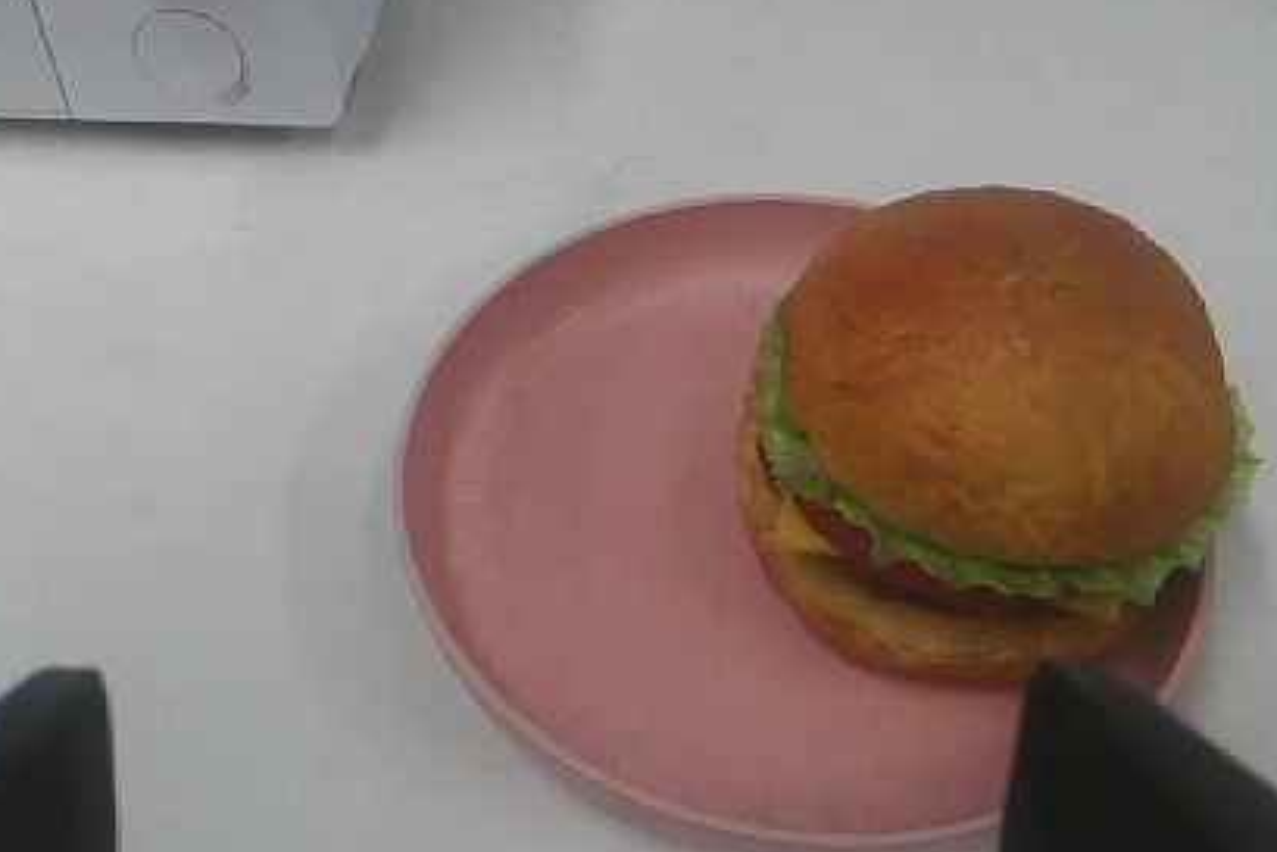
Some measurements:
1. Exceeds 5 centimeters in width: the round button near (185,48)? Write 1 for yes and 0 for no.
0
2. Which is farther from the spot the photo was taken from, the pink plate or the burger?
The pink plate sits farther back.
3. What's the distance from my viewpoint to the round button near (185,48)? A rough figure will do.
Estimated at 50 centimeters.
